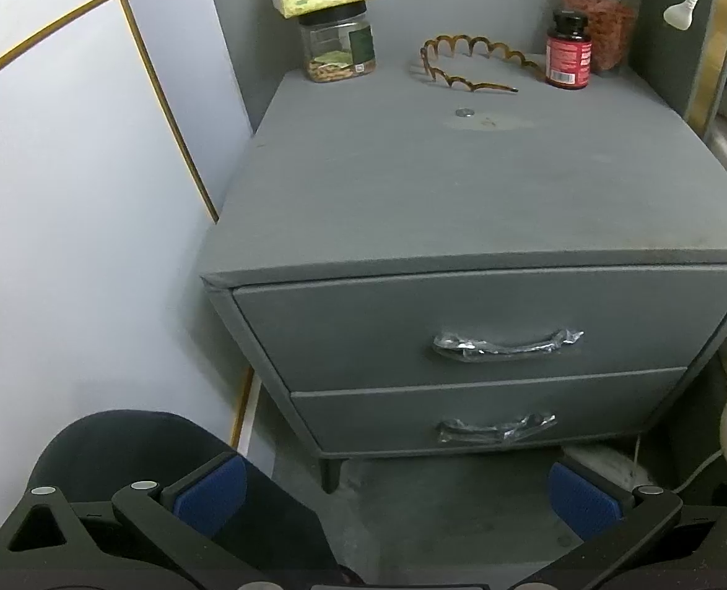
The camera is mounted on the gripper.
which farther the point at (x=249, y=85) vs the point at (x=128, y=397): The point at (x=249, y=85)
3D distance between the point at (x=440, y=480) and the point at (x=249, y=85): 71.9 cm
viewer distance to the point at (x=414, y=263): 35.5 cm
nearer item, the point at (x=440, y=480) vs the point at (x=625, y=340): The point at (x=625, y=340)
